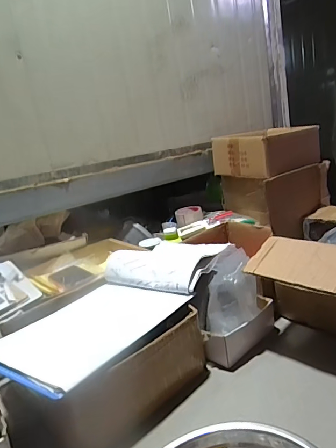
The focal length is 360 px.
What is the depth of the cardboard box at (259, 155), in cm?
126.6
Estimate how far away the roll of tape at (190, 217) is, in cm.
121.0
